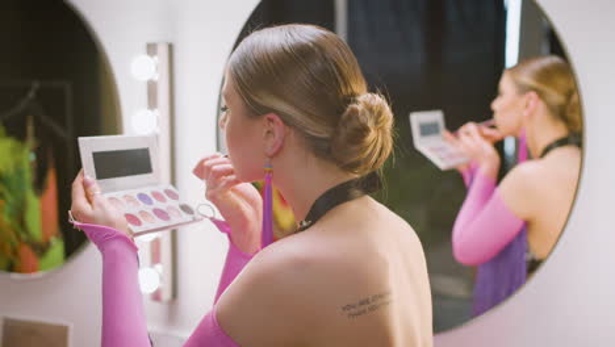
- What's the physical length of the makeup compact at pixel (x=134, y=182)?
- My estimate is 0.19 m.
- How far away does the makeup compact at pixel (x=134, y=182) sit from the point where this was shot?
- Looks like 1.51 m.
